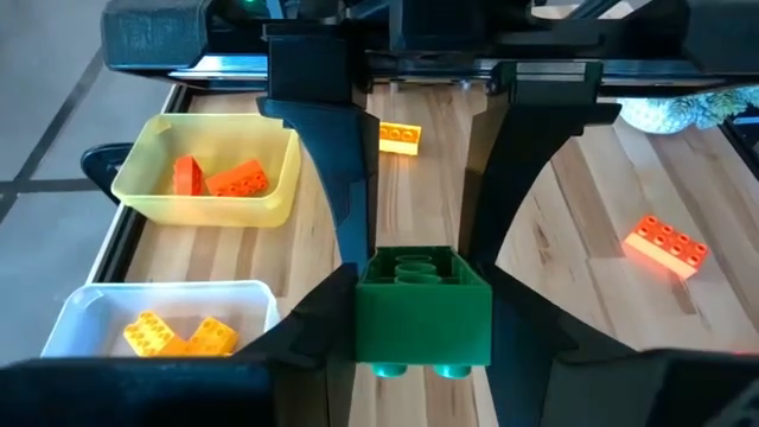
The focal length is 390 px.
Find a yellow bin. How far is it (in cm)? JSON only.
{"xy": [228, 140], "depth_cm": 50.6}
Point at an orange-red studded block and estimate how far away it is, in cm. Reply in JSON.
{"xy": [668, 244], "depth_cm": 38.4}
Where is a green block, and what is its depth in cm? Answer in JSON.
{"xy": [422, 320], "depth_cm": 8.6}
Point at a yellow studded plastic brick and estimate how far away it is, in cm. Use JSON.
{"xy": [154, 342], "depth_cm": 34.9}
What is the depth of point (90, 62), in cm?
219.0
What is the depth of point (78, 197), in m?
1.62
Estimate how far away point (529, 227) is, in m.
0.43
